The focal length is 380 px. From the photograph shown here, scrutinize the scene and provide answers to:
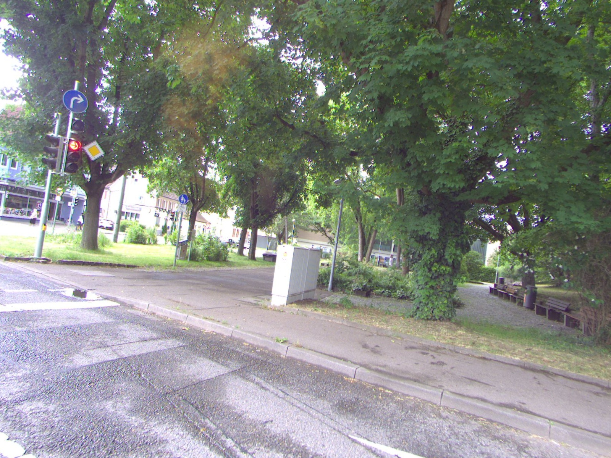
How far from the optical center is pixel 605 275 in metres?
7.35

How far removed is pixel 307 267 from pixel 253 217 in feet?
59.3

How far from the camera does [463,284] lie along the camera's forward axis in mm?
7951

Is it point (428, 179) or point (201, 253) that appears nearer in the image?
point (428, 179)

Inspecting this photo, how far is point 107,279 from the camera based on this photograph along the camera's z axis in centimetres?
953

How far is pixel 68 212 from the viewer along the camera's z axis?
45.6m

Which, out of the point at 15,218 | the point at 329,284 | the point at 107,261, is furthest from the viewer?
the point at 15,218

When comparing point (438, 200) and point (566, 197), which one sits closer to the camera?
point (566, 197)

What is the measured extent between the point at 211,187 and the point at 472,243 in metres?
25.3

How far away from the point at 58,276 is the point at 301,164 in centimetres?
652

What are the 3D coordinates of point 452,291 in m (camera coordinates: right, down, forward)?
(3.29, 1.34, 8.36)

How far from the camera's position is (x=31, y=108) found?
15.8m

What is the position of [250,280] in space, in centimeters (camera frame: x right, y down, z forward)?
(-208, 190, 1430)

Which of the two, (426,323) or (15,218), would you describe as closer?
(426,323)

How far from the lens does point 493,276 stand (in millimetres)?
52005

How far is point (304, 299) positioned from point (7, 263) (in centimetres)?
766

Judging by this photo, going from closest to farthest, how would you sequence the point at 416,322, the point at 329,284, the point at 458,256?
1. the point at 458,256
2. the point at 416,322
3. the point at 329,284

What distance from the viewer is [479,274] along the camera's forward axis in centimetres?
5256

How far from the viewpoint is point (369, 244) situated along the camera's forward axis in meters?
42.9

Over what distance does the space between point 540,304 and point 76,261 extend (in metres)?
19.2

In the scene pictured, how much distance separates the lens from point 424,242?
867 centimetres

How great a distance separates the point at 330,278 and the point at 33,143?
12.0m

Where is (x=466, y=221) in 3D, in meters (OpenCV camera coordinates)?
(3.71, -0.17, 8.61)
